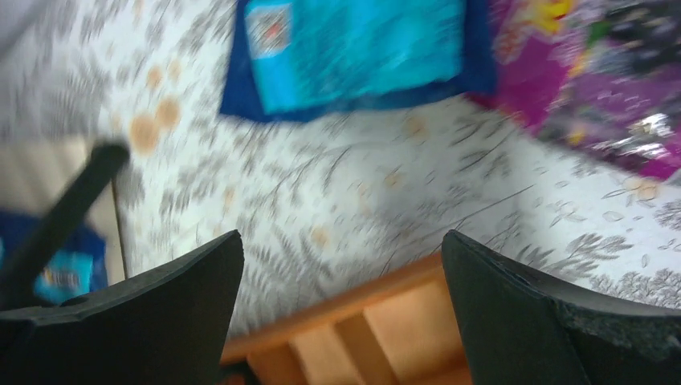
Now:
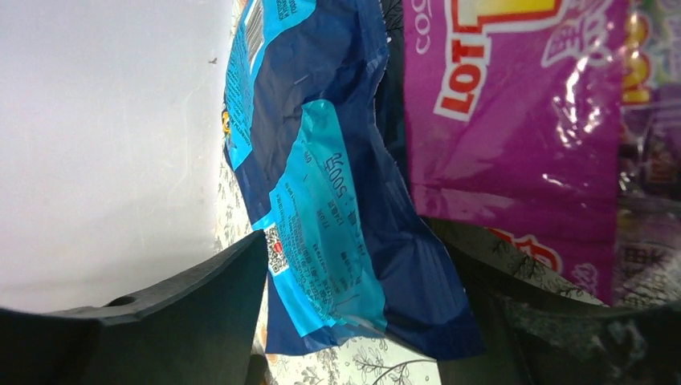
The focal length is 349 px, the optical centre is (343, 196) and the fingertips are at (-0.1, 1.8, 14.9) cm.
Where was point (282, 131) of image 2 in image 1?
out of view
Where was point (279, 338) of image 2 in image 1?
[234, 106]
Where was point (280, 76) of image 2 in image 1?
out of view
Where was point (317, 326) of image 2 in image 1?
[288, 104]
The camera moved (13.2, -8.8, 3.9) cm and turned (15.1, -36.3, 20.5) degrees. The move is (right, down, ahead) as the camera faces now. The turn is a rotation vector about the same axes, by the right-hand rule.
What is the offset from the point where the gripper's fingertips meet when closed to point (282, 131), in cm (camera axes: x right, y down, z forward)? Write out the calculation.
Match in image 1: out of view, so can't triangulate
Depth ≈ 14.2 cm
Right of the camera = (x − centre x) × depth ÷ focal length = (282 − 343) × 14.2 ÷ 349 = -2.5 cm
Down from the camera = (y − centre y) × depth ÷ focal length = (131 − 196) × 14.2 ÷ 349 = -2.6 cm
From the fingertips = (right, down, depth) − fingertips = (-2.5, -2.6, 14.2) − (-0.1, 1.8, 14.9) = (-2.4, -4.4, -0.7) cm
Would closing now pinch that exact spot? no
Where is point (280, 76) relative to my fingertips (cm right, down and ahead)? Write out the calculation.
Match in image 1: out of view, so can't triangulate
Depth ≈ 13.1 cm
Right of the camera = (x − centre x) × depth ÷ focal length = (280 − 343) × 13.1 ÷ 349 = -2.4 cm
Down from the camera = (y − centre y) × depth ÷ focal length = (76 − 196) × 13.1 ÷ 349 = -4.5 cm
From the fingertips = (right, down, depth) − fingertips = (-2.4, -4.5, 13.1) − (-0.1, 1.8, 14.9) = (-2.3, -6.3, -1.8) cm
Would closing now pinch that exact spot? no
